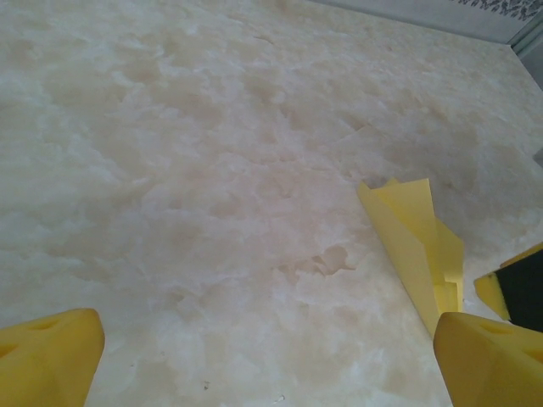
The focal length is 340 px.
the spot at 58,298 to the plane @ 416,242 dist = 12 in
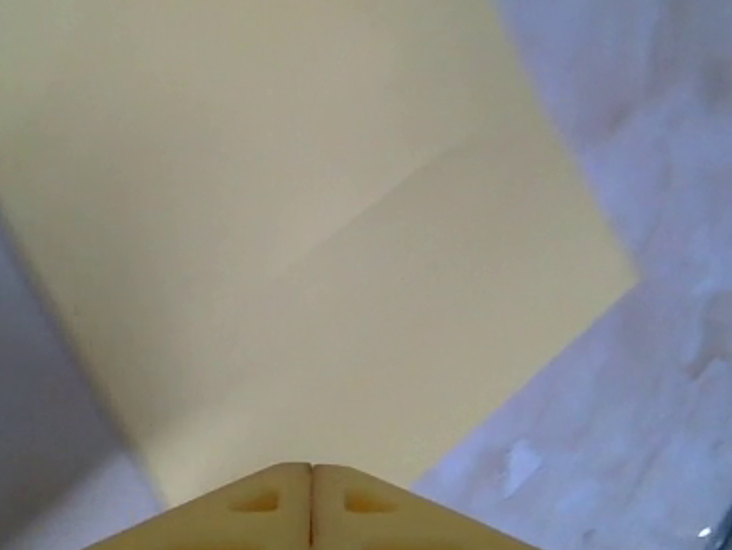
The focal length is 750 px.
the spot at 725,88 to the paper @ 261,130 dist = 7 in
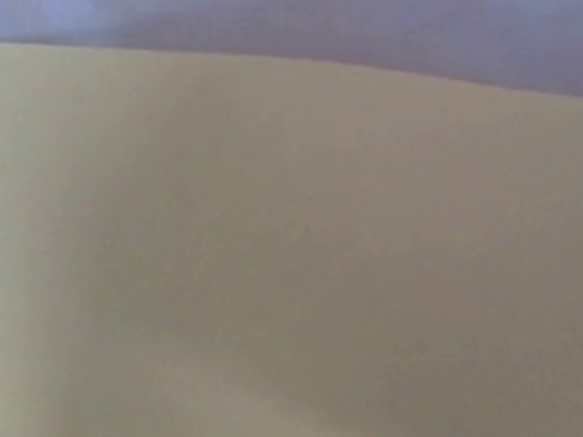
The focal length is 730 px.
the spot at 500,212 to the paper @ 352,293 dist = 1 in
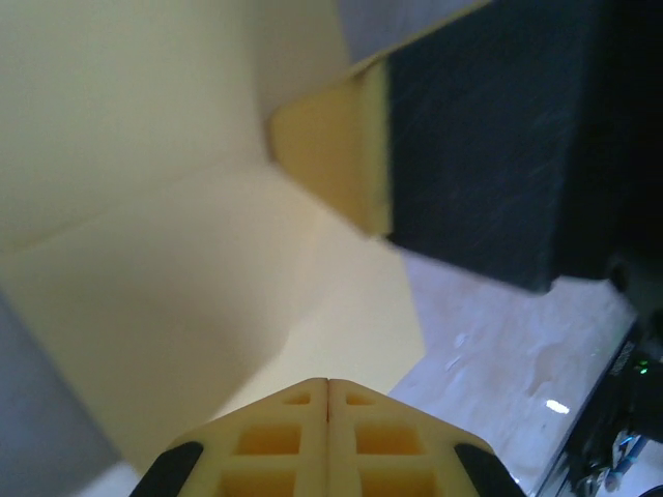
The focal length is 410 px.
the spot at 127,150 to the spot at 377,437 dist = 3 in
